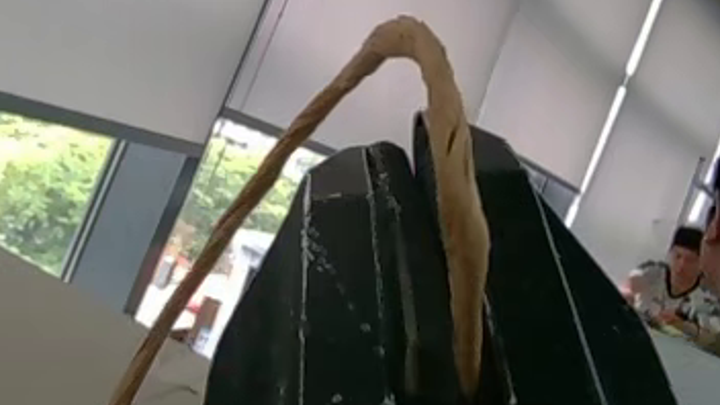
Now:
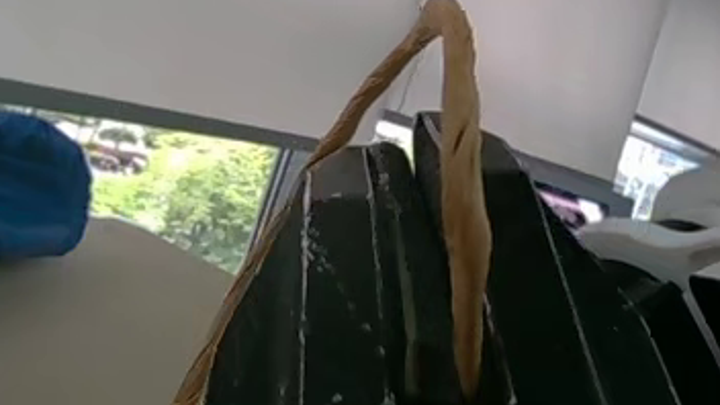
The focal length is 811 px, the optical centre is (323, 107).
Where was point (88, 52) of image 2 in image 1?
out of view
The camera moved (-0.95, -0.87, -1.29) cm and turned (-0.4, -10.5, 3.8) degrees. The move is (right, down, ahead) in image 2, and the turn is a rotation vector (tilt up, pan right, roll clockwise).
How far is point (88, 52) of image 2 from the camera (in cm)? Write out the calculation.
In image 1: out of view, so can't triangulate
Depth by eye ≈ 95.6 cm
